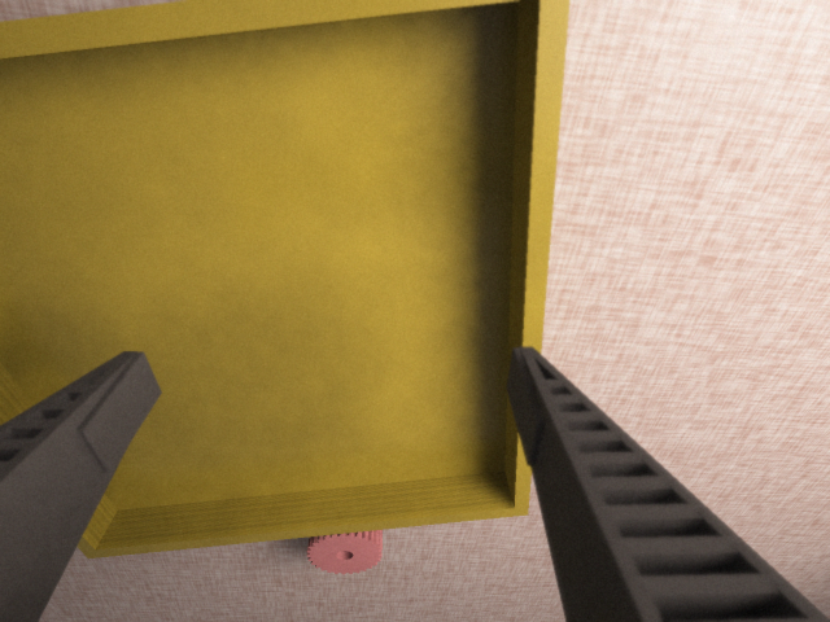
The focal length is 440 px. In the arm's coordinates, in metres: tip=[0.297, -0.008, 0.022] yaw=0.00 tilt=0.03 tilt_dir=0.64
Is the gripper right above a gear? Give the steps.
Gear: at (345, 551)
Going straight down, the gripper lands at: (348, 274)
Offset right in the image ≈ -0.014 m
Offset up in the image ≈ -0.171 m
Image right, in the arm's axes = (cos(yaw), sin(yaw)) = (cos(0.00), sin(0.00)) = (1.000, 0.000)
Image up, in the arm's axes = (-sin(yaw), cos(yaw)) = (0.000, 1.000)
Move = offset right × image right + offset up × image up = -0.014 × (1.000, 0.000) + (-0.171) × (0.000, 1.000) = (-0.014, -0.171) m
Target = tip + move = (0.297, -0.008) + (-0.014, -0.171) = (0.283, -0.179) m
Distance to move = √((-0.014)² + (-0.171)²) = 0.172 m
Lined up (within 0.02 m)? 0.172 ≥ 0.02, so no
